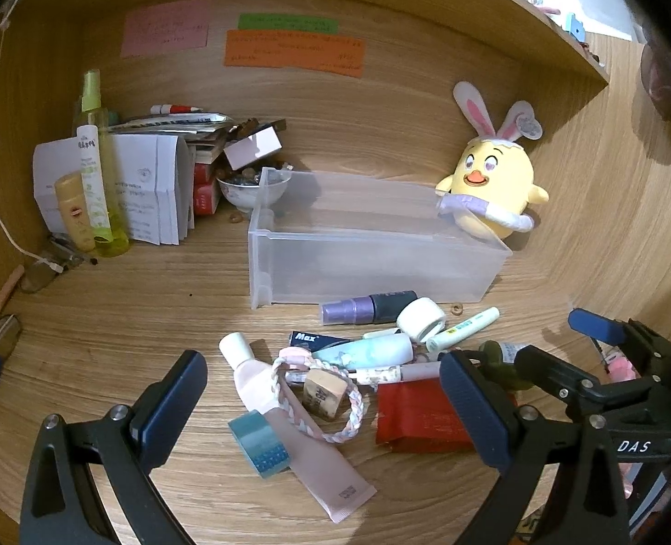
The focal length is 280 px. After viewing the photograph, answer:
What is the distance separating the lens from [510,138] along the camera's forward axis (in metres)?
0.374

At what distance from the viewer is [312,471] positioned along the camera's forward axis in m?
0.132

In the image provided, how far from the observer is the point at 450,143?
454 millimetres

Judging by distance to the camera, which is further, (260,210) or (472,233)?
(472,233)

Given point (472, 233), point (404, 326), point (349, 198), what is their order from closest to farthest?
point (404, 326) < point (472, 233) < point (349, 198)

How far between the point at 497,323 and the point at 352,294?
17.0 centimetres

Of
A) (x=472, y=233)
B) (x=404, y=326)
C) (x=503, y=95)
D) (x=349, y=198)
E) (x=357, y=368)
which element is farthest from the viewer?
(x=503, y=95)

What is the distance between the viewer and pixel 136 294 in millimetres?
225

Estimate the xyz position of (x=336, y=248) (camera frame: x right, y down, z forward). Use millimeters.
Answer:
(1, -19, 218)

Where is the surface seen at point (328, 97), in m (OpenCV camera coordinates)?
(-0.008, -0.269, 0.375)

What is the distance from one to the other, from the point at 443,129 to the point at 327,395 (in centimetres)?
47.8

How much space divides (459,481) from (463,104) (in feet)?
1.713

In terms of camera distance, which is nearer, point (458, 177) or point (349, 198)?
point (349, 198)

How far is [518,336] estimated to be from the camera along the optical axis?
10.28 inches

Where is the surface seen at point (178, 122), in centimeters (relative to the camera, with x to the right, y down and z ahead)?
(-18.2, -17.7, 25.9)

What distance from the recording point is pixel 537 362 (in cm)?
11.5

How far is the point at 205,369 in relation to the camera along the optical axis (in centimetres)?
10.2

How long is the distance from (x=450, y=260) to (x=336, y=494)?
0.212 meters

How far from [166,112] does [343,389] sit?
428mm

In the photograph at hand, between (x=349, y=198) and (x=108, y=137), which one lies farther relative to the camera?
(x=349, y=198)

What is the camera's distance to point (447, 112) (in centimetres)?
41.6

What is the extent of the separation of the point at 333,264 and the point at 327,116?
0.290 meters

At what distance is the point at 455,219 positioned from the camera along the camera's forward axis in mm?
355
